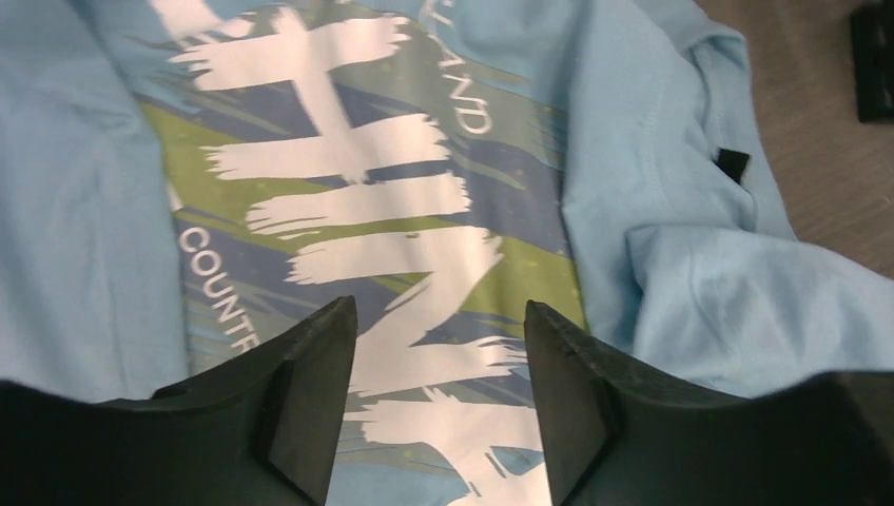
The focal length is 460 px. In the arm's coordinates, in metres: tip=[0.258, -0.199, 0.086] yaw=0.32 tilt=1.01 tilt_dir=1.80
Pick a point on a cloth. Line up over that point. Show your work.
Cloth: pixel (91, 300)
Spot straight below the gripper: (420, 311)
Offset right in the picture ≈ -0.143 m
Offset up in the picture ≈ 0.004 m
Picture right, in the arm's axes = (cos(yaw), sin(yaw)) = (cos(0.32), sin(0.32)) = (0.949, 0.315)
Picture up, in the arm's axes = (-sin(yaw), cos(yaw)) = (-0.315, 0.949)
Move = offset right × picture right + offset up × picture up = -0.143 × (0.949, 0.315) + 0.004 × (-0.315, 0.949) = (-0.137, -0.041) m
New position = tip + move = (0.258, -0.199) + (-0.137, -0.041) = (0.121, -0.240) m
Length of the move = √((-0.137)² + (-0.041)²) = 0.143 m
Lined up before moving (within 0.02 m)? 0.143 ≥ 0.02, so no
